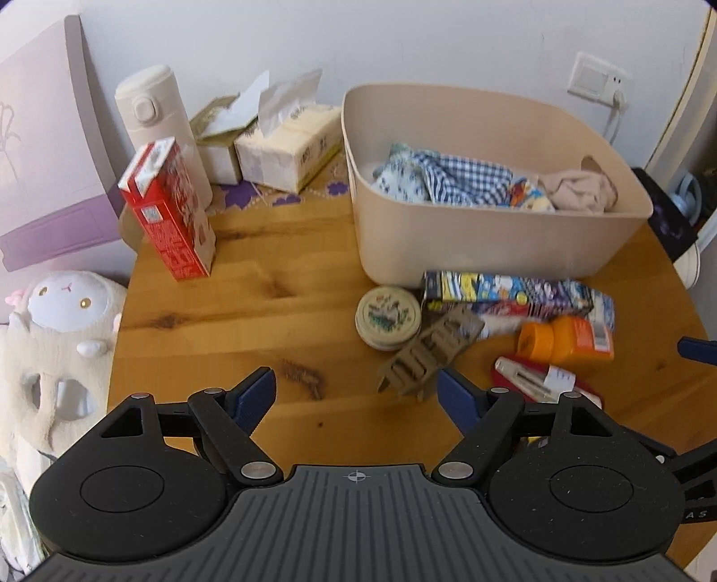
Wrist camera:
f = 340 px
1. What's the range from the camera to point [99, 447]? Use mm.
approx. 57mm
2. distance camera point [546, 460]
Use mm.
approx. 60mm
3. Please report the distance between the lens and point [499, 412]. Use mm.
approx. 86mm
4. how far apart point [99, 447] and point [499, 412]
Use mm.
approx. 107mm
